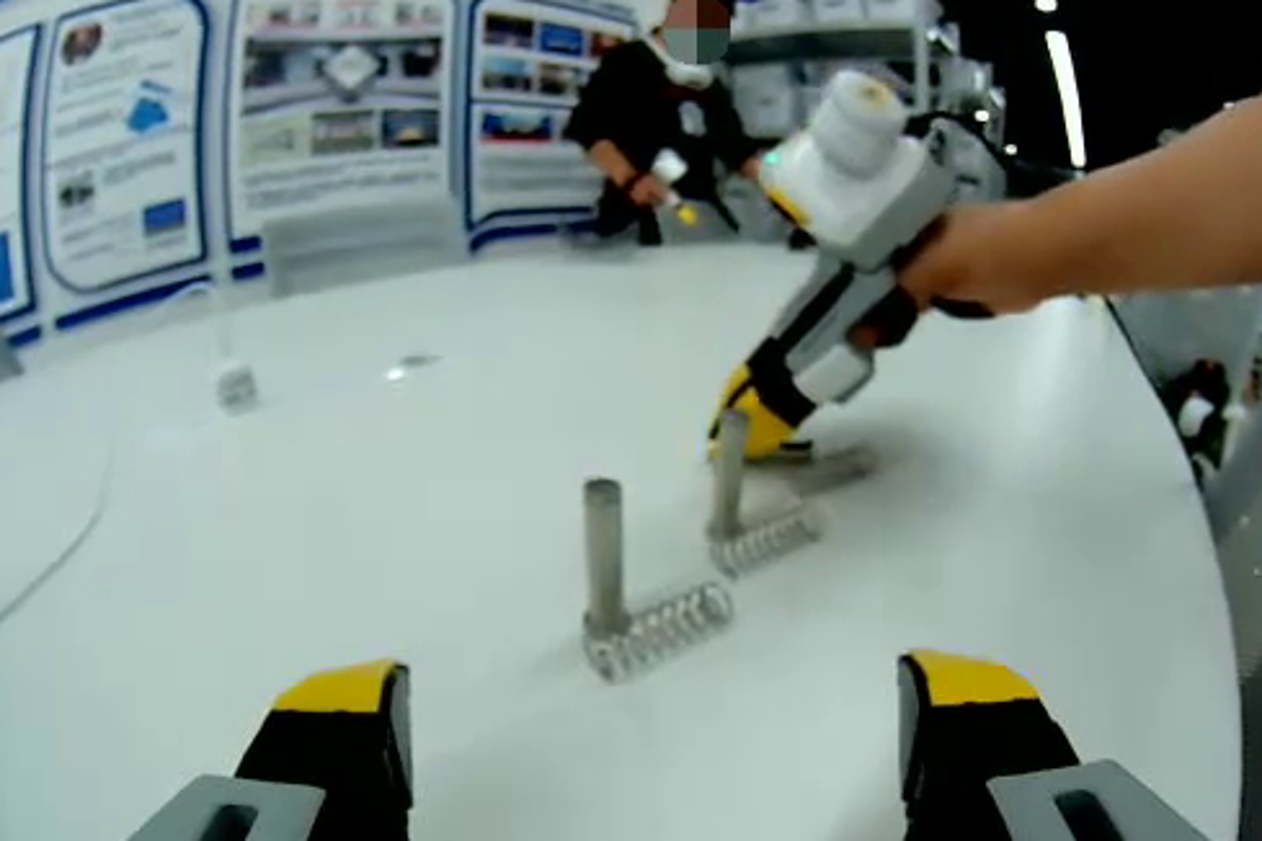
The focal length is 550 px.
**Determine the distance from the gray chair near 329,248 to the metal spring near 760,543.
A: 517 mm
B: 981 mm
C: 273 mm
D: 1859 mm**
B

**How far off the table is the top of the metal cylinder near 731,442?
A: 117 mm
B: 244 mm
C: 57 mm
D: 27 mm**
C

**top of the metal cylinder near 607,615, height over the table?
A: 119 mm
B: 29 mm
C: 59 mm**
C

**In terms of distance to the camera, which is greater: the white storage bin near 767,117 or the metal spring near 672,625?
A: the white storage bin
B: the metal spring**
A

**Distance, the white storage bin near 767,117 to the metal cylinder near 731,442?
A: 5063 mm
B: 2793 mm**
B

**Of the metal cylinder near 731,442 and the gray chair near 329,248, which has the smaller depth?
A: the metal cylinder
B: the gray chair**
A

